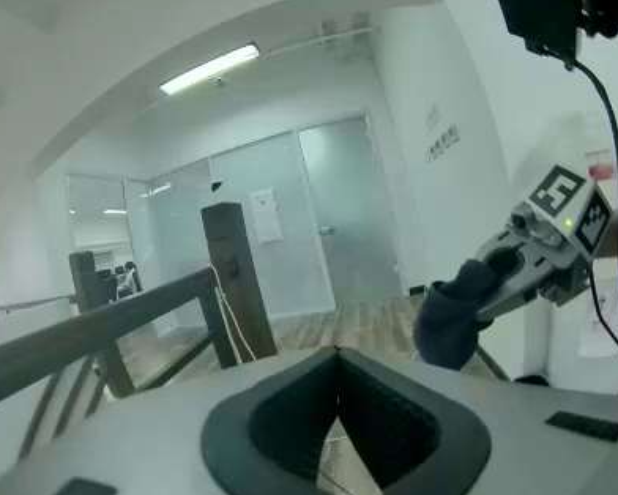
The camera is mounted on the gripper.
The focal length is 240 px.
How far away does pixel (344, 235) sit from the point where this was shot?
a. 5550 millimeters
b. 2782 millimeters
b

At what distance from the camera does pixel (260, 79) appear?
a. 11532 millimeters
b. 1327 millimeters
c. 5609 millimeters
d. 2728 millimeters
d

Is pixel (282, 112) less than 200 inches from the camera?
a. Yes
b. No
a

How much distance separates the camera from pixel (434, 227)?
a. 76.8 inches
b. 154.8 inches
a

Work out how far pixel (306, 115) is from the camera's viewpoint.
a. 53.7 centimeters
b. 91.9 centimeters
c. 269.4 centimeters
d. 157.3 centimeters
c

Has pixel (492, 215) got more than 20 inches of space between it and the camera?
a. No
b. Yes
b

